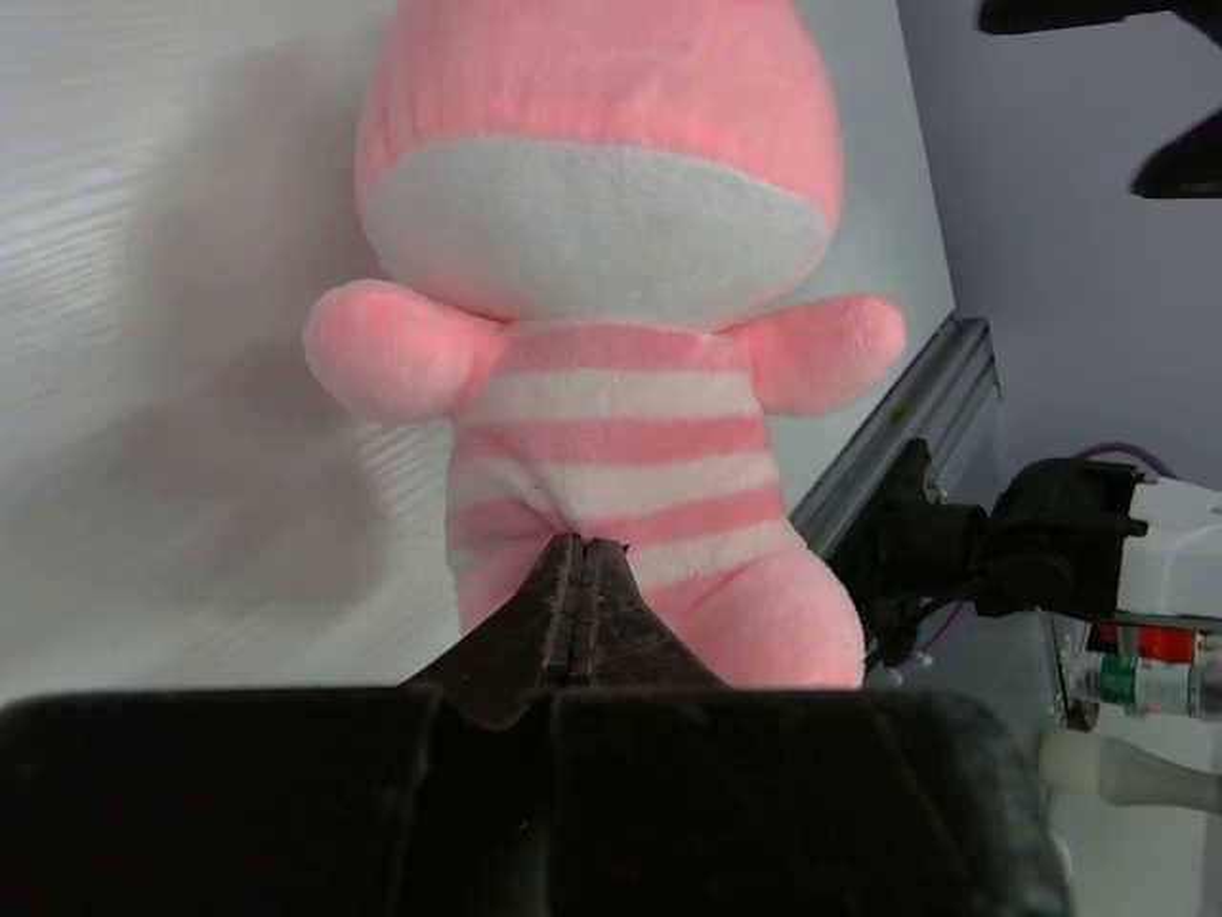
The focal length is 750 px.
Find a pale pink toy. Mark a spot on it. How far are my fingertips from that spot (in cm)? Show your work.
Where the fingertips would meet: at (587, 550), depth ≈ 14.9 cm
Pale pink toy: at (600, 180), depth ≈ 13.0 cm
Forward = object depth - fingertip depth = 13.0 - 14.9 = -1.9 cm
Right of the fingertips ≈ 0.3 cm
Down from the fingertips ≈ -6.7 cm
Distance = sqrt(forward^2 + right^2 + down^2) = sqrt((-1.9)^2 + 0.3^2 + (-6.7)^2) = 7.0 cm
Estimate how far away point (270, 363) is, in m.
0.212
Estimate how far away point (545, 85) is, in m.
0.127
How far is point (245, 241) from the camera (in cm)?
20.7
